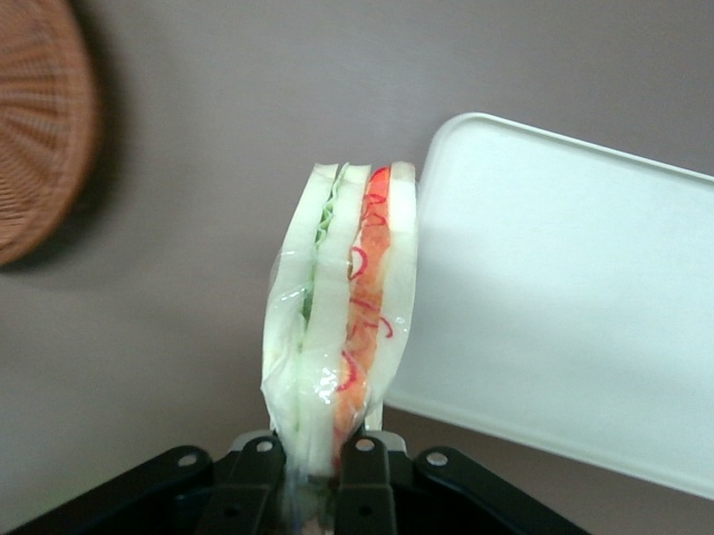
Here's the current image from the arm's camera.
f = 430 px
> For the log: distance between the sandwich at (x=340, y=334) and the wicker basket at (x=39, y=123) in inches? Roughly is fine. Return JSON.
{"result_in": 15}
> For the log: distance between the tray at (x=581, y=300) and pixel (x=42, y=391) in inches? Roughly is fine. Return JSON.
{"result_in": 21}
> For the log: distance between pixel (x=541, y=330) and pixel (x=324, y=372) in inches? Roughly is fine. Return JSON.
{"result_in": 12}
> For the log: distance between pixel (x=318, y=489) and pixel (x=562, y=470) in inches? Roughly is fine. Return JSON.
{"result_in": 15}
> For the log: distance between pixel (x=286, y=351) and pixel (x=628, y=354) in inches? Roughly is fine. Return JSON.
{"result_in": 14}
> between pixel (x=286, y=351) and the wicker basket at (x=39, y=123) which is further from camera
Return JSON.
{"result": "wicker basket at (x=39, y=123)"}
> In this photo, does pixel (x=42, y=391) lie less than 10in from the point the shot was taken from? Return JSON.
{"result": false}
